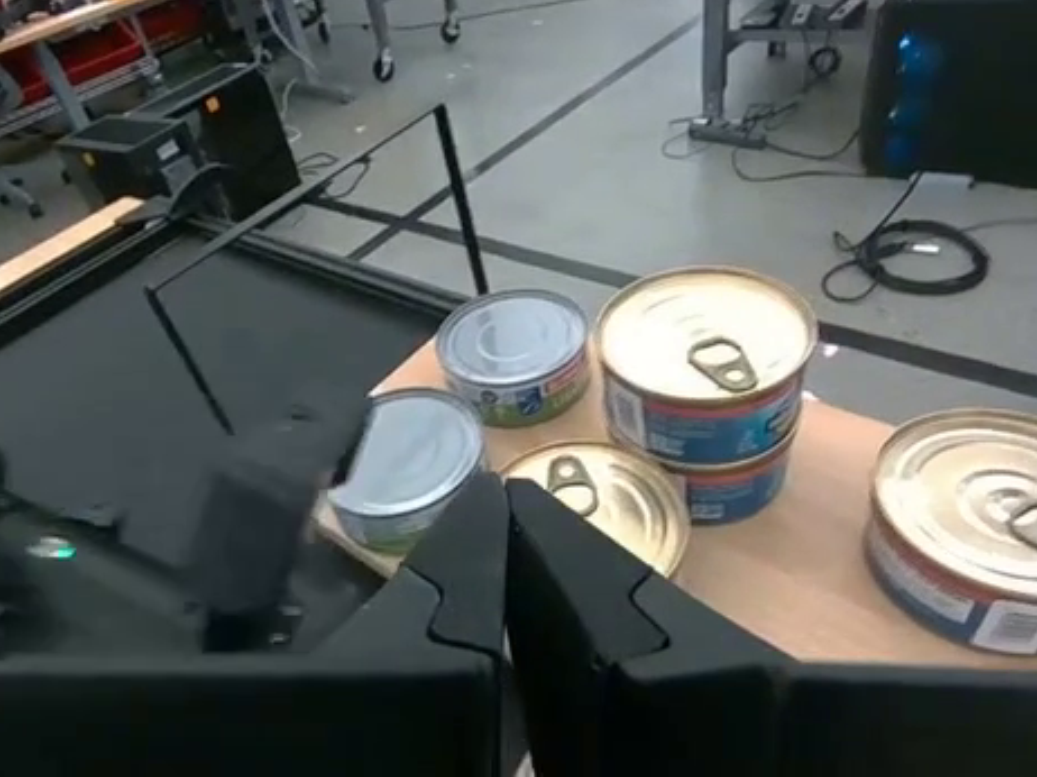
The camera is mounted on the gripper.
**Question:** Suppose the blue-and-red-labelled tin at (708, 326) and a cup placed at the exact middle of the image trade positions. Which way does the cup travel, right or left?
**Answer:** right

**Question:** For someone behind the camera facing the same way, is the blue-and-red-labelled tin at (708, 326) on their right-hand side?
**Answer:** yes

